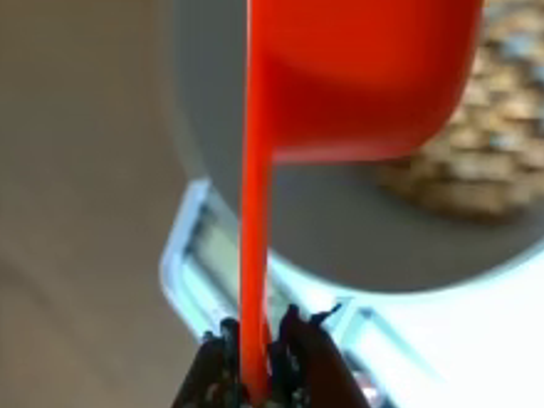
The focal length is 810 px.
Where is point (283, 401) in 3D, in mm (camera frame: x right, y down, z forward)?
(1, 19, 82)

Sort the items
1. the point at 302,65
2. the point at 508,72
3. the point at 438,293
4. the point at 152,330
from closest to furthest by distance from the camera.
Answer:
1. the point at 302,65
2. the point at 438,293
3. the point at 508,72
4. the point at 152,330

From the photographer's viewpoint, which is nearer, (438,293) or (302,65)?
(302,65)

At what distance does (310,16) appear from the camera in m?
0.096

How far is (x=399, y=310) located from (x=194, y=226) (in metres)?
0.089

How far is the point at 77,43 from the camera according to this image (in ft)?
1.187

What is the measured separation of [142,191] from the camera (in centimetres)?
33.0

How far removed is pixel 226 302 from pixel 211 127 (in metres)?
0.101

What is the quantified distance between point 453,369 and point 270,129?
12.9 cm

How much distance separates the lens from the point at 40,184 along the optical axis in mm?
383

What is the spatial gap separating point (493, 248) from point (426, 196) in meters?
0.027

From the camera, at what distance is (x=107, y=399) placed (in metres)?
0.346

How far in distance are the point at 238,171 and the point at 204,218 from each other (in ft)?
0.320

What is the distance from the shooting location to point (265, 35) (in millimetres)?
96

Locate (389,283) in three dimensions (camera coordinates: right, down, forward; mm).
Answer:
(22, 14, 153)

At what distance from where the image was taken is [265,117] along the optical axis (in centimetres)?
10.0

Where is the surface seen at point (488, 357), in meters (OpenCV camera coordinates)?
(0.053, 0.037, 0.203)

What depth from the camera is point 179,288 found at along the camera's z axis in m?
0.291

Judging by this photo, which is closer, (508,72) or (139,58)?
(508,72)

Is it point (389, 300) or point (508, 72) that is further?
point (508, 72)

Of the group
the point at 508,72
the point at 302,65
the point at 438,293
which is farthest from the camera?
the point at 508,72

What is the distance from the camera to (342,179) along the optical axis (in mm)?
193

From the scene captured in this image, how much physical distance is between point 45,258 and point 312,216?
233 mm
